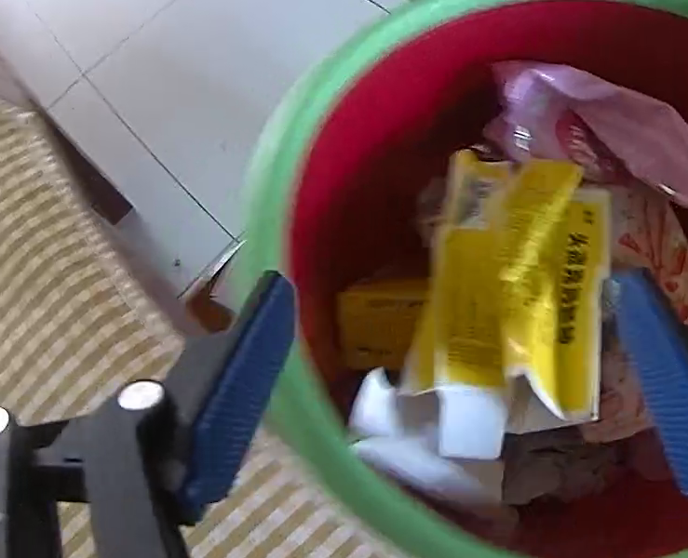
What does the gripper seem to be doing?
It seems to be dropping rubbish into a bin or picking it out.
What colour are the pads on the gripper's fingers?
Blue
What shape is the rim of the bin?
Round
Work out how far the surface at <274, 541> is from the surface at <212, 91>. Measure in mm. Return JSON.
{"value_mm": 1117}
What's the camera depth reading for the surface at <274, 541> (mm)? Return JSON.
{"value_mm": 203}
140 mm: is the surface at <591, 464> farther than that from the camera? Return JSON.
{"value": true}
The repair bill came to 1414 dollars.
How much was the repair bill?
1414 dollars
